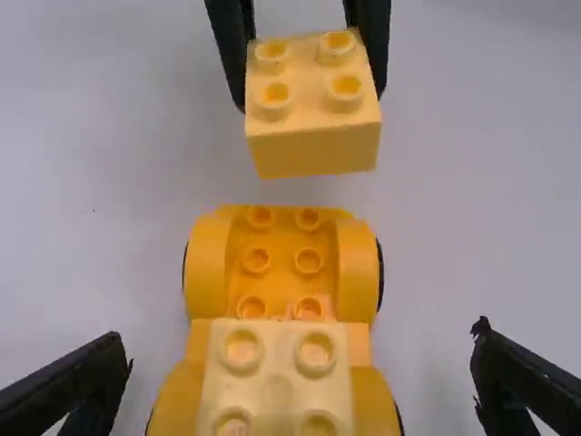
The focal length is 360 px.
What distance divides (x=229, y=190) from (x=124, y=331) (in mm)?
70

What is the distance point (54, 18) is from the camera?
9.19 inches

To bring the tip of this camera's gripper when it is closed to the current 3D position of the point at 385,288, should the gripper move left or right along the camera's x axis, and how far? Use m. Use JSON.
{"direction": "right", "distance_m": 0.032}

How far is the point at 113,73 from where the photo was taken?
203 millimetres

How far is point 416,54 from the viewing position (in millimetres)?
229

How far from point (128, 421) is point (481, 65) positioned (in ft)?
0.86

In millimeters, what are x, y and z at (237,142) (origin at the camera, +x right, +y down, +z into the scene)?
(-30, -39, 175)

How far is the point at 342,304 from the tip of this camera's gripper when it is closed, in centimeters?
1.8

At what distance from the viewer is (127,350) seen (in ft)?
0.39

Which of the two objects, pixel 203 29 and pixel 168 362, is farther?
pixel 203 29

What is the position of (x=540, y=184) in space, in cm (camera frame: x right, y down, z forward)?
(11.7, -1.8, 16.9)

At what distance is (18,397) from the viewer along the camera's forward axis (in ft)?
0.20

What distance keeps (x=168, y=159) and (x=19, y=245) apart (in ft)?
0.22

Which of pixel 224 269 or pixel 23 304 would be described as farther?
pixel 23 304

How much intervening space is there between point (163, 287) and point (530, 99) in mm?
224

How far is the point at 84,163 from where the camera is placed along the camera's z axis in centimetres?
16.3

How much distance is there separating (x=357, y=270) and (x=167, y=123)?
13.1cm

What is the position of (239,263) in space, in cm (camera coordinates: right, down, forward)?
(-1.9, 1.3, 11.2)

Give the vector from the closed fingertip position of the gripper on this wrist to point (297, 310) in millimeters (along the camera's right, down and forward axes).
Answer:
(-1, -9, 8)

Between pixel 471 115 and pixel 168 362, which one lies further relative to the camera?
pixel 471 115

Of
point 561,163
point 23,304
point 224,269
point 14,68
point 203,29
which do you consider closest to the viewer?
point 224,269

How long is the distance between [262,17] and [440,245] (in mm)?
200

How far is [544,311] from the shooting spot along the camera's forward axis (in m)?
0.13

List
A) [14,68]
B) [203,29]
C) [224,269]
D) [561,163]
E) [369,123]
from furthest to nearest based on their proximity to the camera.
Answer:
1. [203,29]
2. [14,68]
3. [561,163]
4. [224,269]
5. [369,123]

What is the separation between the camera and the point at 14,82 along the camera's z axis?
0.19m

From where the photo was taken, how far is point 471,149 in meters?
0.18

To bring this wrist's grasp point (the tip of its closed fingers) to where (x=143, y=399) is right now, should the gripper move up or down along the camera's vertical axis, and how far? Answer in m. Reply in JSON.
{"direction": "down", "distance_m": 0.021}
